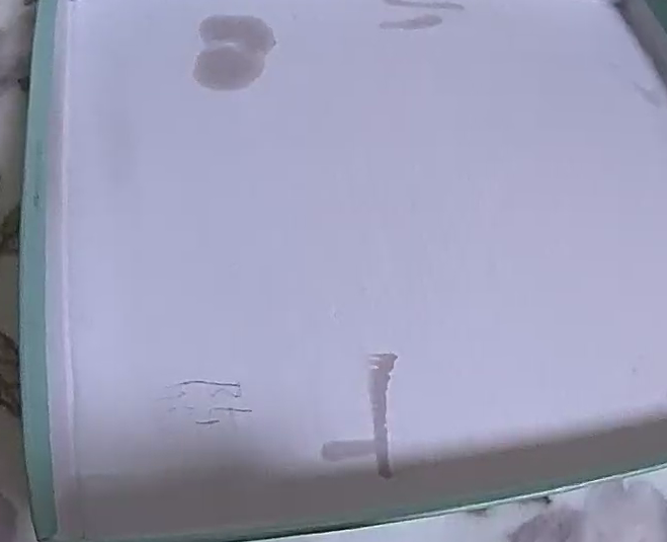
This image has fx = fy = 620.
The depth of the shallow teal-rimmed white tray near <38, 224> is 0.17 meters.
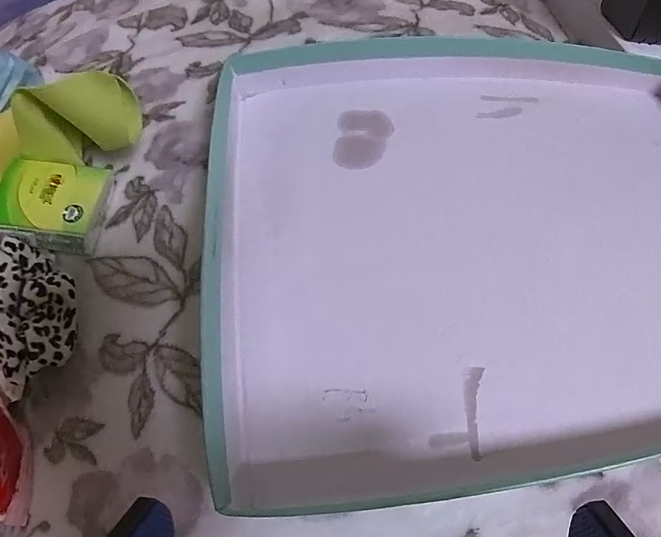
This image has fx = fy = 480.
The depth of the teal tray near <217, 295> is 0.18 meters.
